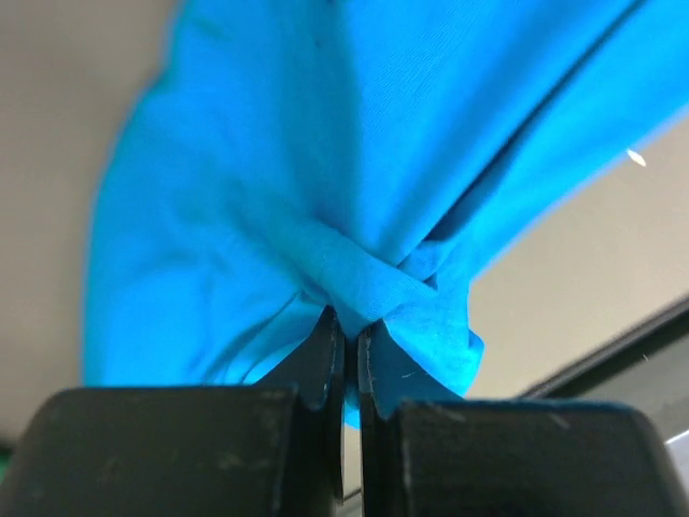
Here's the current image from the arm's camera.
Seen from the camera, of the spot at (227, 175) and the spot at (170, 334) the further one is the spot at (170, 334).
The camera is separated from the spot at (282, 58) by 5.3 inches.
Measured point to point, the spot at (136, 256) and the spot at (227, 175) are 2.1 inches apart.
